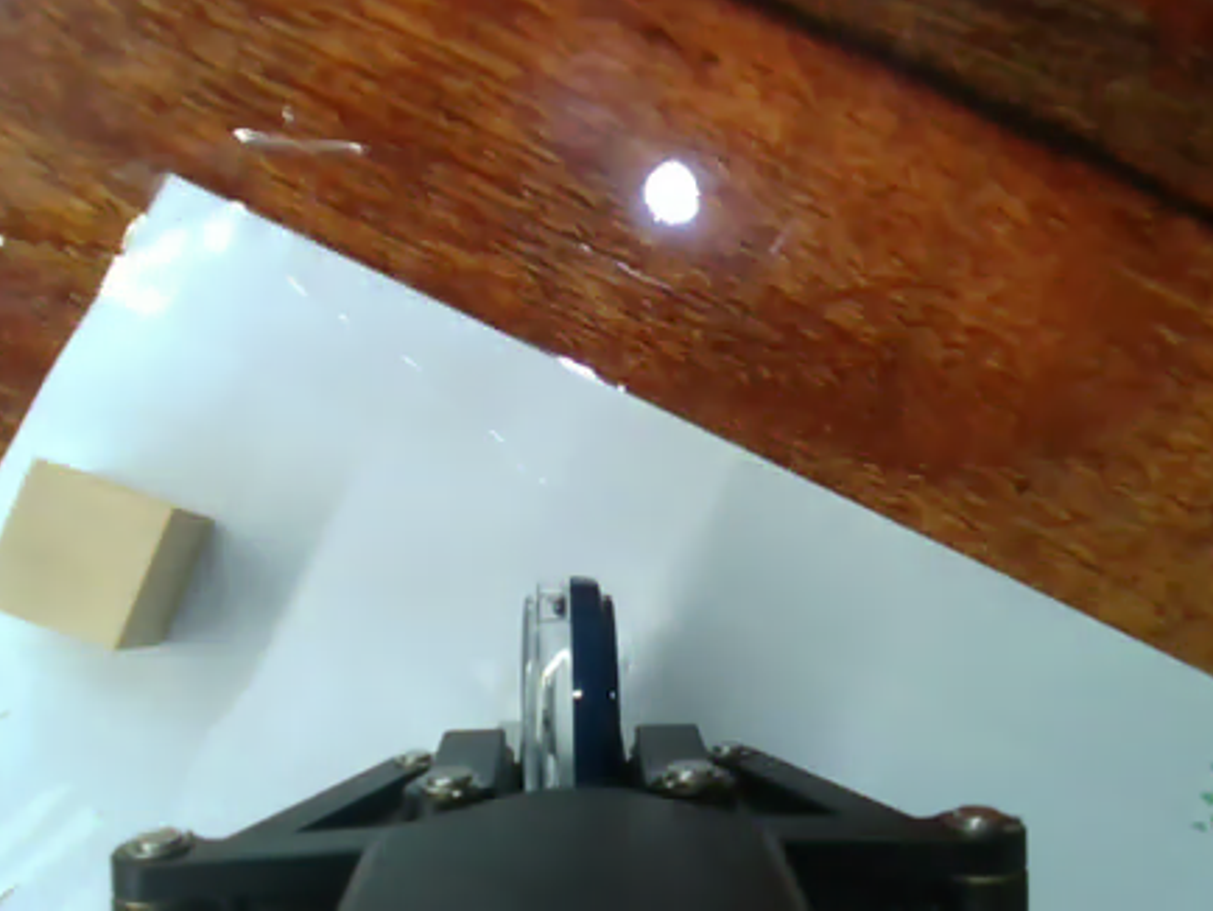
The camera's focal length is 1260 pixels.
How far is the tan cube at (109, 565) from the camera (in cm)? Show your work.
Actual span ≈ 3.6 cm
Opposite edges: (6, 528), (180, 591)
Span in pixels = √((180 − 6)² + (591 − 528)²) = 185 px
Depth = focal length × actual span / span in pixels = 1260 × 3.6 / 185 = 24.5 cm
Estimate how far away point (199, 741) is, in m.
0.27
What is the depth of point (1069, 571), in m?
0.29
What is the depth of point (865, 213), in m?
0.30
